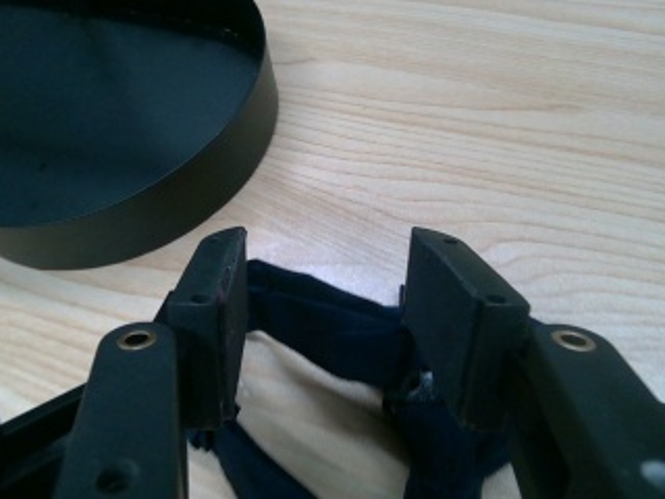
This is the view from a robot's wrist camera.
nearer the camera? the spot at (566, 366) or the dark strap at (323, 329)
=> I'd say the spot at (566, 366).
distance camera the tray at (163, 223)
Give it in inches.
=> Looks like 6.0 inches.
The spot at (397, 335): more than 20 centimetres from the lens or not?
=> No.
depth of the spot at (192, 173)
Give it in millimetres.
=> Depth: 147 millimetres.
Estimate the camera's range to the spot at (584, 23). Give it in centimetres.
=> Roughly 21.0 centimetres.
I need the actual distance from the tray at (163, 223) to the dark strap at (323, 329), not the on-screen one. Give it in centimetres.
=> Somewhere around 7.2 centimetres.
